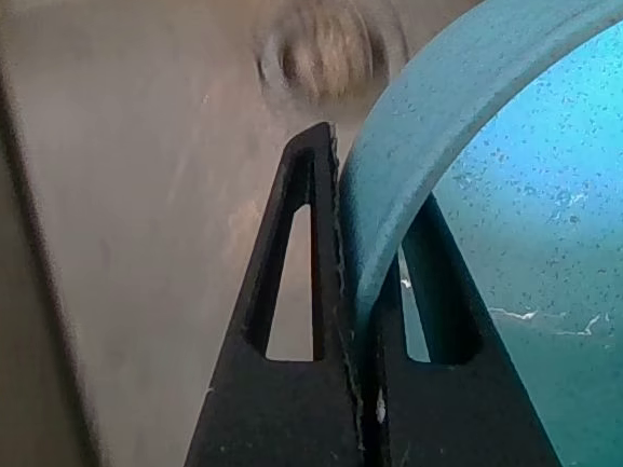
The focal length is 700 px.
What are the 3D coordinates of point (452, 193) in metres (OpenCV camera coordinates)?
(0.030, -0.009, 0.154)

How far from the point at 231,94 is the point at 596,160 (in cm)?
35.4

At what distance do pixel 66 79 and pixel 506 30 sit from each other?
1.315 ft

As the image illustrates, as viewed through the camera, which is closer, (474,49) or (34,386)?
(474,49)

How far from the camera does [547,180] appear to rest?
15.5 centimetres

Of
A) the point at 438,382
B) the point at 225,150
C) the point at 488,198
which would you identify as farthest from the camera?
the point at 225,150

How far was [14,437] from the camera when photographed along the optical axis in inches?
11.26

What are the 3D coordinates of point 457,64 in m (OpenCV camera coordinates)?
(0.022, -0.025, 0.104)

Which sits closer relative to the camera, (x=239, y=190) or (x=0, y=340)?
(x=0, y=340)

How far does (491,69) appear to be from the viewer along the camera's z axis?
93 mm

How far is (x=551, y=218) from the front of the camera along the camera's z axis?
0.158 metres

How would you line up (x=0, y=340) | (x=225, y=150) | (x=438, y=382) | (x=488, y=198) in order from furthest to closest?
1. (x=225, y=150)
2. (x=0, y=340)
3. (x=488, y=198)
4. (x=438, y=382)

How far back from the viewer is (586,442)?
161 millimetres

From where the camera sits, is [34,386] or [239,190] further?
[239,190]

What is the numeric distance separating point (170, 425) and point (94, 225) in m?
0.136

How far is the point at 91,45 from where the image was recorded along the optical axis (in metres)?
0.450

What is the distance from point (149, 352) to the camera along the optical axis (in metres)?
0.449

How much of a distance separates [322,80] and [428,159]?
0.415 metres

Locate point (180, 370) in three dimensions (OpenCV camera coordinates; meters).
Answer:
(-0.084, 0.087, 0.453)

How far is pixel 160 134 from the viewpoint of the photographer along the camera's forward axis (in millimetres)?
464

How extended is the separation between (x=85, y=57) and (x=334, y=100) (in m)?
0.173

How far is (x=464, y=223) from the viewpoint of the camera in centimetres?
15.7
